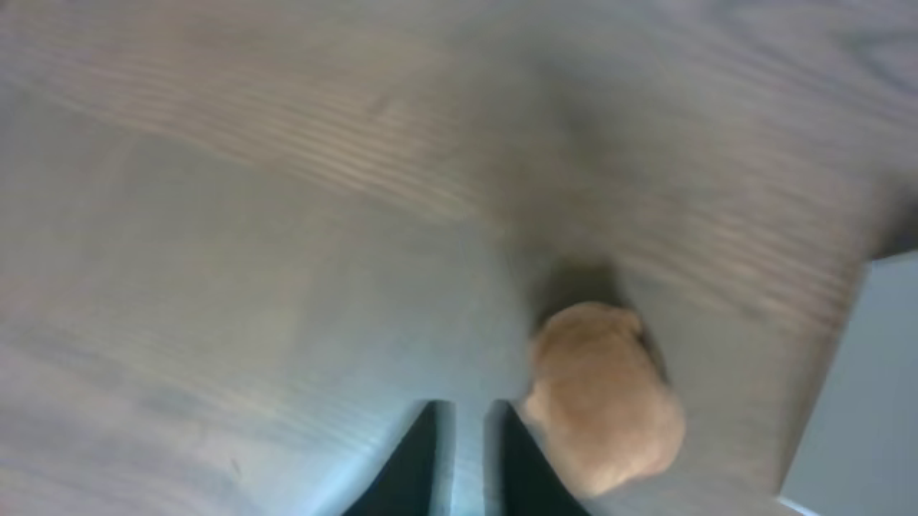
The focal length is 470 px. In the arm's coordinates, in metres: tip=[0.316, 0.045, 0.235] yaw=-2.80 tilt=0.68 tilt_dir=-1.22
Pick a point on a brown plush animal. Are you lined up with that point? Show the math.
Brown plush animal: at (604, 407)
Going straight down, the gripper lands at: (463, 380)
Offset right in the picture ≈ 0.077 m
Offset up in the picture ≈ -0.011 m
Picture right, in the arm's axes = (cos(yaw), sin(yaw)) = (cos(-2.80), sin(-2.80)) = (-0.942, -0.335)
Picture up, in the arm's axes = (-sin(yaw), cos(yaw)) = (0.335, -0.942)
Move = offset right × picture right + offset up × picture up = 0.077 × (-0.942, -0.335) + (-0.011) × (0.335, -0.942) = (-0.076, -0.015) m
New position = tip + move = (0.316, 0.045) + (-0.076, -0.015) = (0.240, 0.030) m
Length of the move = √((-0.076)² + (-0.015)²) = 0.077 m
Lined up (within 0.02 m)? 0.077 ≥ 0.02, so no
